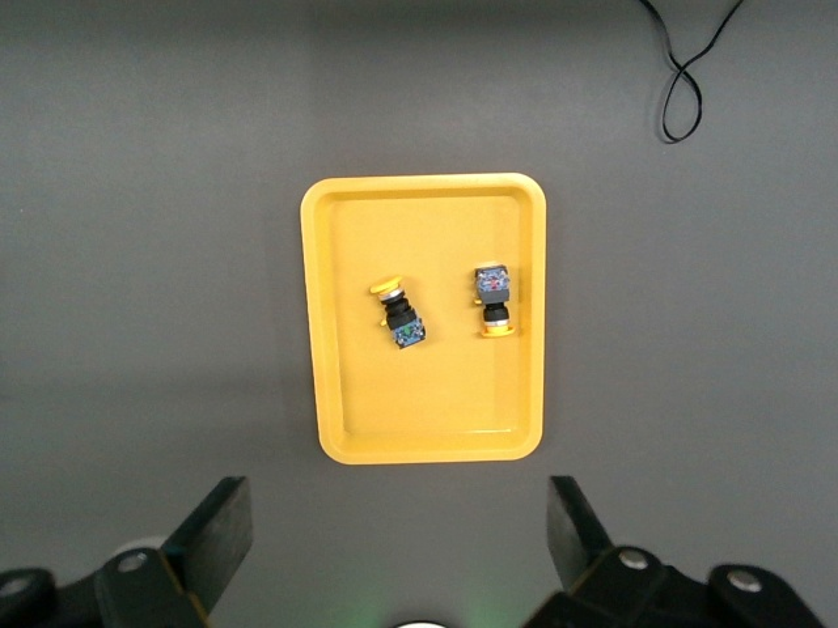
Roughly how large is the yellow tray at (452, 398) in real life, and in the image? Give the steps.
Real size ≈ 33.3 cm
Edges: (422, 175), (430, 461)
Size in the image = √((430 - 422)² + (461 - 175)²) = 286 px
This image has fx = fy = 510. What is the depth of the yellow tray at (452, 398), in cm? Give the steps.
Distance = focal length · real size / size in the image = 510 · 33.3 / 286 = 59.4 cm
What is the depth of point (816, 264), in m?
0.584
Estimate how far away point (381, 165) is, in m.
0.566
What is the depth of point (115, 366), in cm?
61.7
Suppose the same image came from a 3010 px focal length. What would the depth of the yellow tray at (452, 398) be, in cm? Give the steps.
Distance = focal length · real size / size in the image = 3010 · 33.3 / 286 = 350.5 cm
